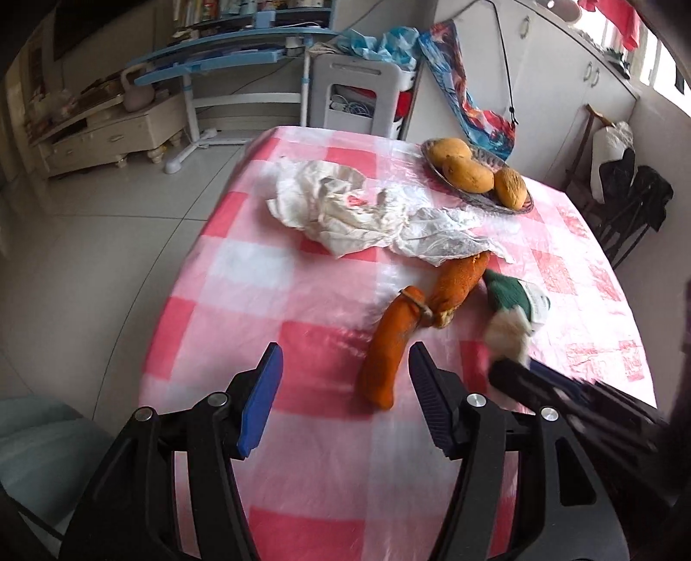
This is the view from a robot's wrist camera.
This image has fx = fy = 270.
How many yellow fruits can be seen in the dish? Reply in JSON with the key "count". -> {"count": 3}
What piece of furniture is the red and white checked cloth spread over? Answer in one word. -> Table
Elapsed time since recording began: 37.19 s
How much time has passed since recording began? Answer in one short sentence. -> 37.19 seconds have passed since recording began.
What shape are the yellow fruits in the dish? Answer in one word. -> Oval
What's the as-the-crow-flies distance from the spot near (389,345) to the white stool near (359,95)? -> approx. 106.0 centimeters
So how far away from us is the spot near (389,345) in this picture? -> approx. 13.3 centimeters
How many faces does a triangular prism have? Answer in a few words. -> It has five faces.
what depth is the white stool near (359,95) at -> approx. 86.6 centimeters
